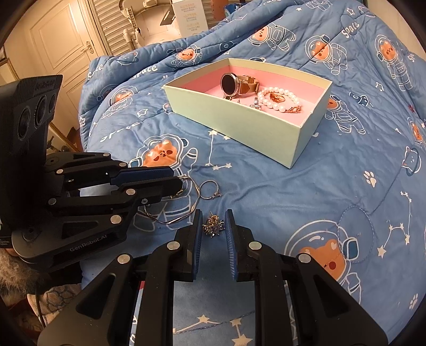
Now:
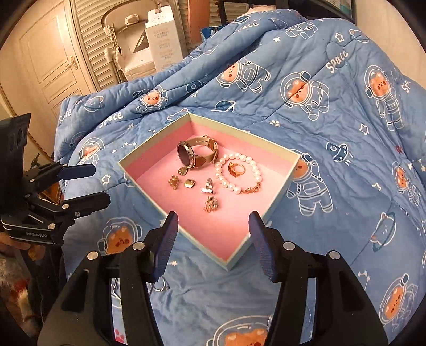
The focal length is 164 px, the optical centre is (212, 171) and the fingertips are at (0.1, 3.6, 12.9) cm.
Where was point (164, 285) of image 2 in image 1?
[216, 192]
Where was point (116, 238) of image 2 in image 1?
[154, 154]
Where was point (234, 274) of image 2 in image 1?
[297, 171]
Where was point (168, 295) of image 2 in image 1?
[222, 201]
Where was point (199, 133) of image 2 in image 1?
[238, 73]
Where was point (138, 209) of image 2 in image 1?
[182, 126]
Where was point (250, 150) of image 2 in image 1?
[288, 84]
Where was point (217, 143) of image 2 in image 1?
[256, 79]
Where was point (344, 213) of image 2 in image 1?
[376, 139]
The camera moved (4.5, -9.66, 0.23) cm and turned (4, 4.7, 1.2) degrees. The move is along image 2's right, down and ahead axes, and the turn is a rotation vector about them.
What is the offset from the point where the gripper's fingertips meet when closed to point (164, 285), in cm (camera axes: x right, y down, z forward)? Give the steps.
In image 1: (216, 192)
Lens distortion: too large to triangulate
Depth ~ 14.1 cm
Right of the camera ~ -5.3 cm
Down from the camera ~ 12.4 cm
From the fingertips = (right, down, depth) - fingertips = (-5.3, 12.4, 14.1) - (0.1, 3.6, 12.9) = (-5.4, 8.8, 1.2) cm
Between the fingers? no
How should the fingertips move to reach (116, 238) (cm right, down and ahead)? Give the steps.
In image 1: (154, 154)
Lens distortion: too large to triangulate
Depth ~ 17.8 cm
Right of the camera ~ -12.8 cm
Down from the camera ~ 9.0 cm
From the fingertips = (right, down, depth) - fingertips = (-12.8, 9.0, 17.8) - (0.1, 3.6, 12.9) = (-12.9, 5.4, 4.9) cm
Between the fingers? no
